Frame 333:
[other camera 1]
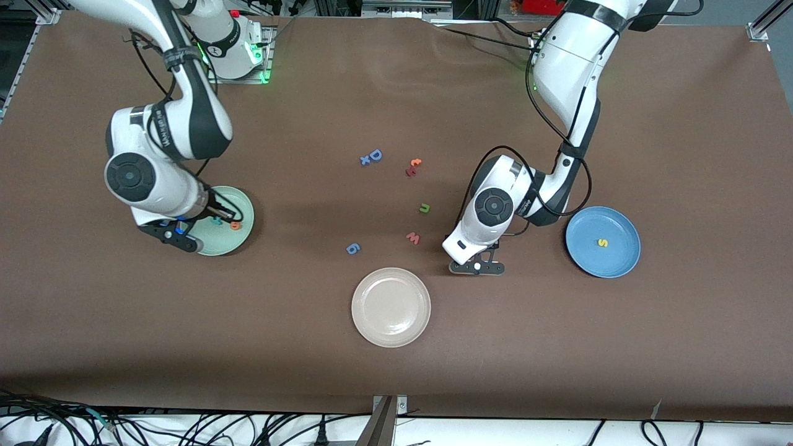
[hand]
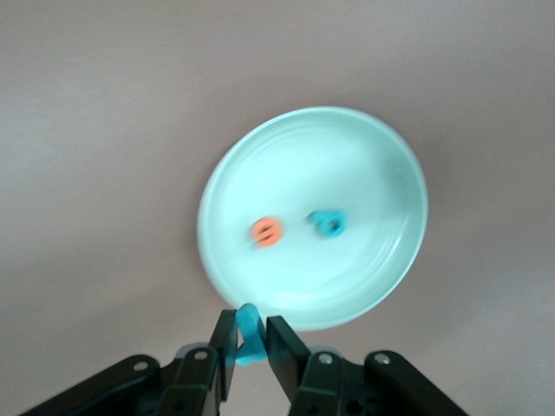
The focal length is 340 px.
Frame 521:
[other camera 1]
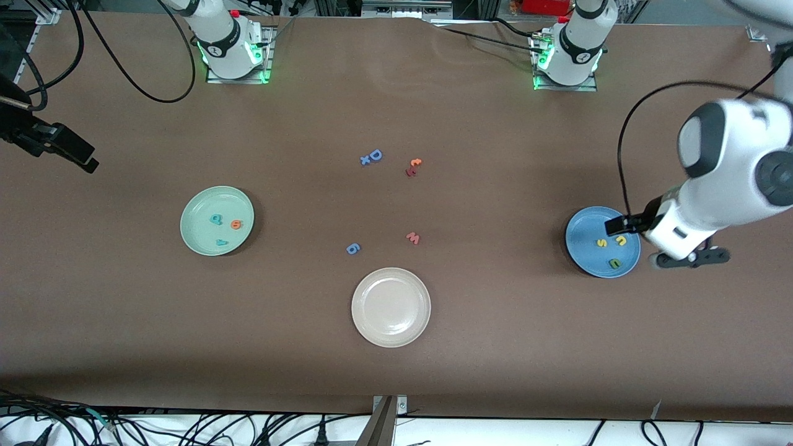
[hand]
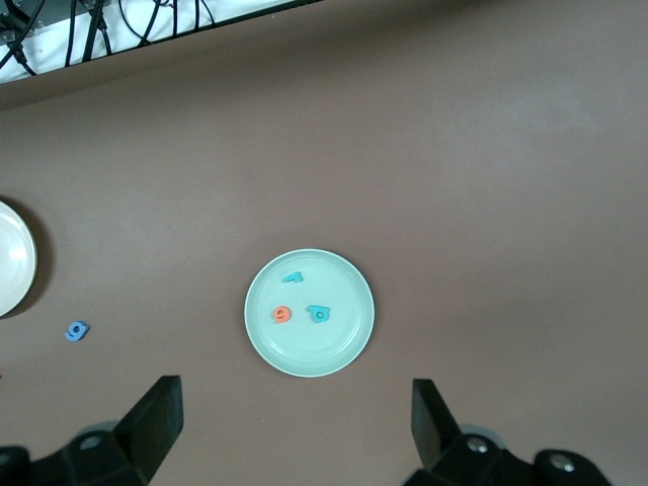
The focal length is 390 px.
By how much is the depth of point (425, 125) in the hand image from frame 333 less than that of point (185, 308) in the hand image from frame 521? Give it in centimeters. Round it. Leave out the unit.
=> 32
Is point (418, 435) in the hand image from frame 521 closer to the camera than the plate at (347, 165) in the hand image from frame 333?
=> Yes
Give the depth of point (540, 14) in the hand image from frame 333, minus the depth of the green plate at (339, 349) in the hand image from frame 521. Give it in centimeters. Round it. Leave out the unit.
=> -32
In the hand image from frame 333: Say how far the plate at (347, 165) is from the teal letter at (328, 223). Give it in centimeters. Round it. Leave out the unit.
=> 5
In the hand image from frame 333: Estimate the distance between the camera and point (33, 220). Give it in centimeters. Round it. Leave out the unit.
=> 27
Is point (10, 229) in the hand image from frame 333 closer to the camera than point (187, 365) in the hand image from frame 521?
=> Yes
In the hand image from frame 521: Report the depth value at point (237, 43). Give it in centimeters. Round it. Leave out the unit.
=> 61
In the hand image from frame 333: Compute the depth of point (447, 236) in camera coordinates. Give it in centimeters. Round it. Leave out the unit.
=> 34
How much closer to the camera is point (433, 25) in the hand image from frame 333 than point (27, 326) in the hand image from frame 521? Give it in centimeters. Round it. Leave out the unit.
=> 34
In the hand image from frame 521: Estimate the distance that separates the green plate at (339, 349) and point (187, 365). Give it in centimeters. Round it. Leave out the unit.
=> 25
